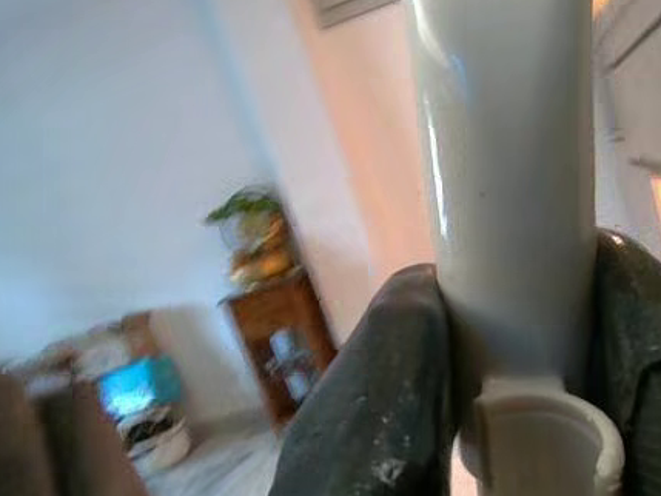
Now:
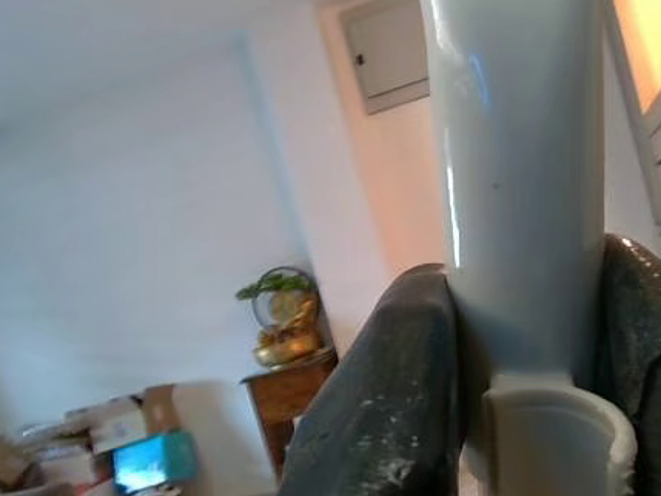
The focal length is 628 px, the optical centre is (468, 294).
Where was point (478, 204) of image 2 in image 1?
moved
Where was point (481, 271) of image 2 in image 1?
moved
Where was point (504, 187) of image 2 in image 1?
moved
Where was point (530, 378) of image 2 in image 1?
moved
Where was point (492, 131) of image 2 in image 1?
moved
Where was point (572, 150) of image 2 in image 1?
moved
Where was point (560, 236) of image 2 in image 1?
moved
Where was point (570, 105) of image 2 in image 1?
moved
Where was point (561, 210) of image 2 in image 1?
moved
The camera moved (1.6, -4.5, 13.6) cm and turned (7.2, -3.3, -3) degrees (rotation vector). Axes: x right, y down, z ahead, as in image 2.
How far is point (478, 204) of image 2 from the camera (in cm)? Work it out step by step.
Match in image 1: it moved, so can't triangulate
Estimated depth ≈ 7.8 cm
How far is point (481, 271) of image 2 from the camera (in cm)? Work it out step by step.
Match in image 1: it moved, so can't triangulate
Estimated depth ≈ 7.9 cm
